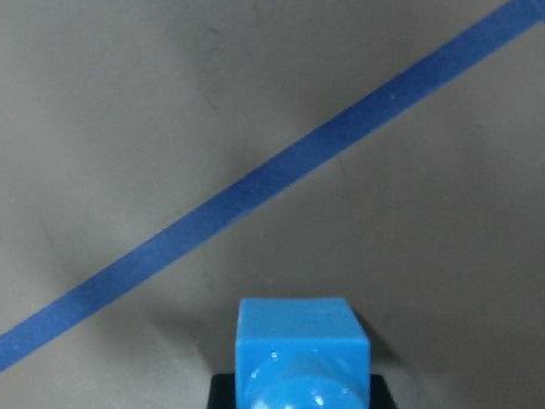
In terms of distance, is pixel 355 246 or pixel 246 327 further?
pixel 355 246

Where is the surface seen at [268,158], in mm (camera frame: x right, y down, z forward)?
(-1, -14, 169)

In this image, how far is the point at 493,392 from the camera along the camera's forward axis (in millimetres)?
173

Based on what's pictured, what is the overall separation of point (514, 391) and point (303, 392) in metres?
0.092

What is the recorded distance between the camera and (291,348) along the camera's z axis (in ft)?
0.422

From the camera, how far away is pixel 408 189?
6.65 inches

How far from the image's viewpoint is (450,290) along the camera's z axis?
0.171m

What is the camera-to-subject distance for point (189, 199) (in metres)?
0.171

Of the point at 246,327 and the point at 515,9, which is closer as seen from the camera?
the point at 246,327

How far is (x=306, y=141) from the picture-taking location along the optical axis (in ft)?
0.553

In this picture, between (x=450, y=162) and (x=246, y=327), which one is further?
(x=450, y=162)

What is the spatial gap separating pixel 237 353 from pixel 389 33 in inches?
4.00

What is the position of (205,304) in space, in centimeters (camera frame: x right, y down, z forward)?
(-2.1, 3.1, 17.3)

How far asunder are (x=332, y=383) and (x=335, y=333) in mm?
18

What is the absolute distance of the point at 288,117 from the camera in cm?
16.8

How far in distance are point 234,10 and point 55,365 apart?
12.3 centimetres

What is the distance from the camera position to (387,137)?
6.61 inches

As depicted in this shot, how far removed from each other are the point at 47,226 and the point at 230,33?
82 mm

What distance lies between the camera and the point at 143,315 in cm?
17.4

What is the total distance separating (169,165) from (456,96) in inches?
3.48

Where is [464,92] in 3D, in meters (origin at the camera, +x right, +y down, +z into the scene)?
(0.057, -0.033, 0.166)
